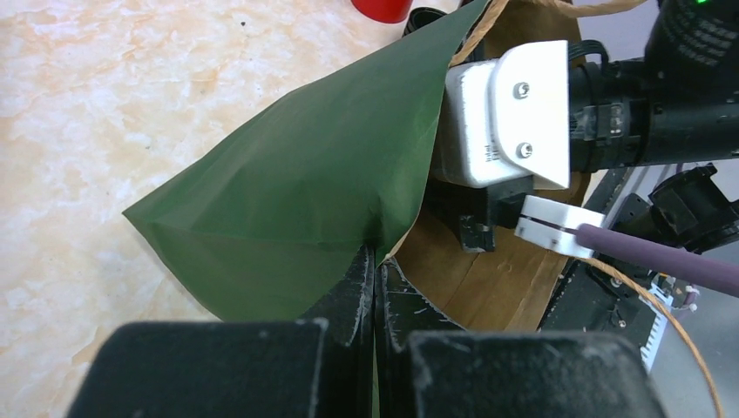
ok so the point at (526,80) and the point at (416,47), which one is further away from the camera in this shot
Answer:
That would be the point at (416,47).
closer to camera: the point at (298,252) or the point at (101,102)?
Answer:
The point at (298,252) is in front.
how far is the point at (101,102) from the point at (253,70) in real life
Answer:
About 17.6 cm, straight-line.
How far does the camera sit from the point at (253,70)?
Answer:
Roughly 49.3 cm.
What distance separates the point at (684,17) from the camera?
Answer:
That's 13.5 cm.
Work out how far the point at (307,159) is from the camera's viewpoint.
Answer:
16.3 cm.
Give me the direct distance from the point at (684,17) to the point at (526,80).
Answer:
My estimate is 6.9 cm.
